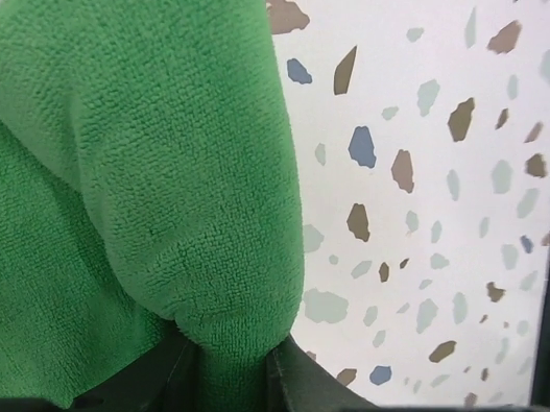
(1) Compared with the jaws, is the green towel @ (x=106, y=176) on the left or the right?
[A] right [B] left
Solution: [B]
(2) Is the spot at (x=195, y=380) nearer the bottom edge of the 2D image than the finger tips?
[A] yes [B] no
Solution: [A]
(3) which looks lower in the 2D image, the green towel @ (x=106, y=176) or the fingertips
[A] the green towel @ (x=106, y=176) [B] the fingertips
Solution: [B]
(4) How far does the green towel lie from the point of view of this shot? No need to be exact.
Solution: 4 in
